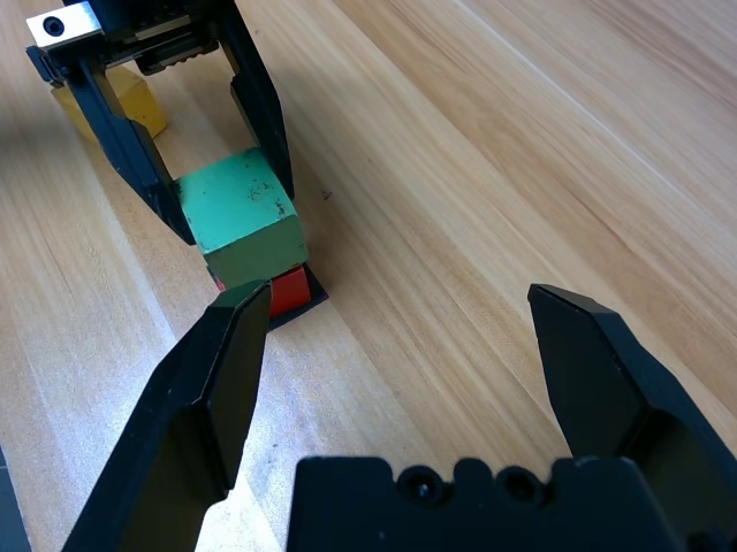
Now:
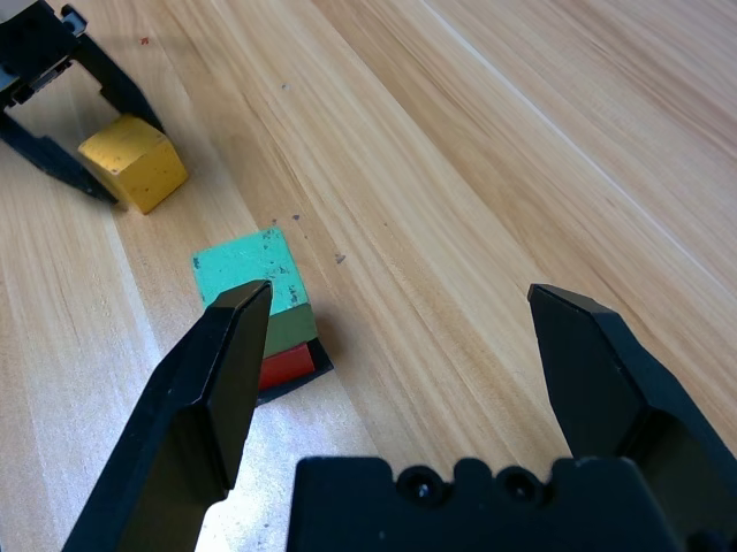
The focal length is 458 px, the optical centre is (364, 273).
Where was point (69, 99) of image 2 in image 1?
hidden
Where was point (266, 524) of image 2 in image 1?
[275, 445]
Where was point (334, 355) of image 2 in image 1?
[328, 286]
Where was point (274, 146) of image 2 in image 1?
hidden
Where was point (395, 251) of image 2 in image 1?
[381, 185]
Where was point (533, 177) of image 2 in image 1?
[511, 110]
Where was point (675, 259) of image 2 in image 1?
[648, 180]
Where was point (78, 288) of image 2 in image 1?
[63, 237]
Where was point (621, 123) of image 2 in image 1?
[592, 56]
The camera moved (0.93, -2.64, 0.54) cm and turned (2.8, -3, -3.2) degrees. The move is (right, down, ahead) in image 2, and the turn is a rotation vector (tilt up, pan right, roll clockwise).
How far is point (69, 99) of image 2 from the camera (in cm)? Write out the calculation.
In image 1: hidden, so can't triangulate
Estimated depth ≈ 35.5 cm
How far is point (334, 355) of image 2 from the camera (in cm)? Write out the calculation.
In image 1: (328, 286)
Lens distortion: small
Without the rotation = (328, 286) rotated by (-2.8, 3, 3.2) degrees = (351, 307)
Parallax in y = 307 - 355 = -48 px
Pixels from centre = 307 - 273 = 34 px
Depth = (focal length * move down - pixels from centre * move ahead) / parallax = (458 * (-2.64) - 34 * 0.54) / (-48) = (-1209.12 - 18.36) / (-48) = -1227.48 / (-48) = 25.6 cm
